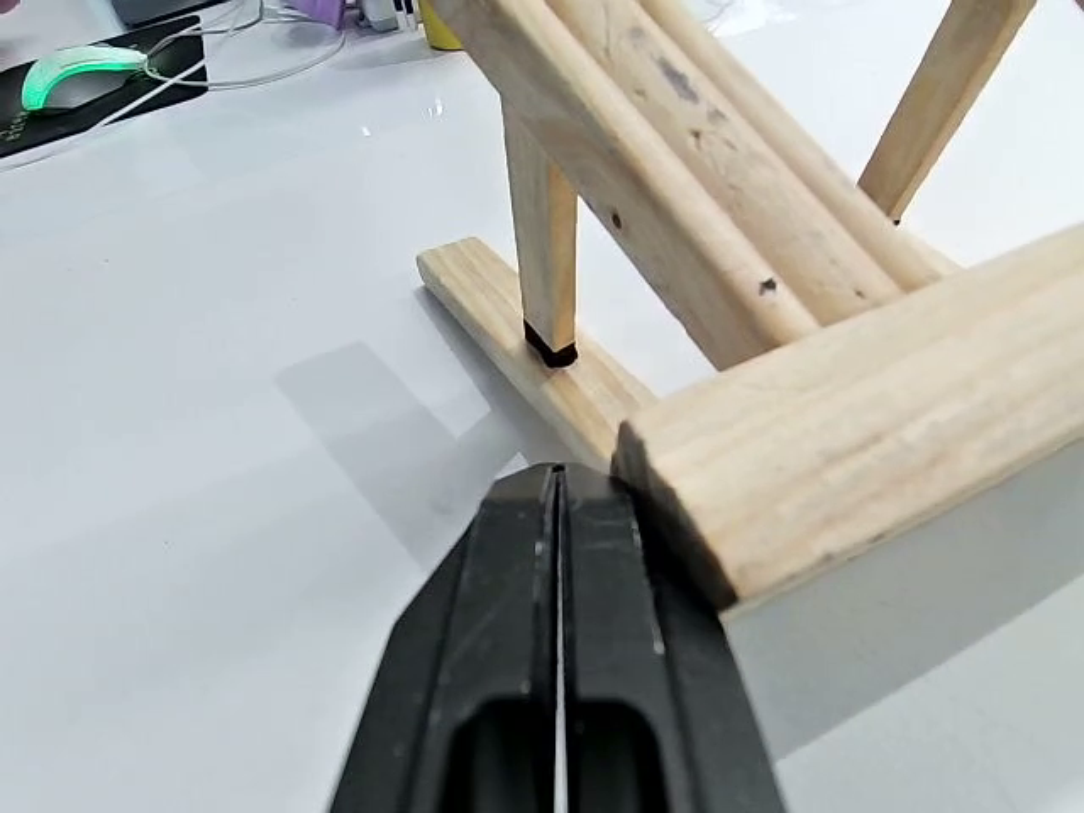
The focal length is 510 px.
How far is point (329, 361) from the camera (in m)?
0.254
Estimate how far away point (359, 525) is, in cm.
19.6
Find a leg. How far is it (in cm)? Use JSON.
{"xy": [976, 33], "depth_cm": 16.4}
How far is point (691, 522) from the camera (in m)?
0.063
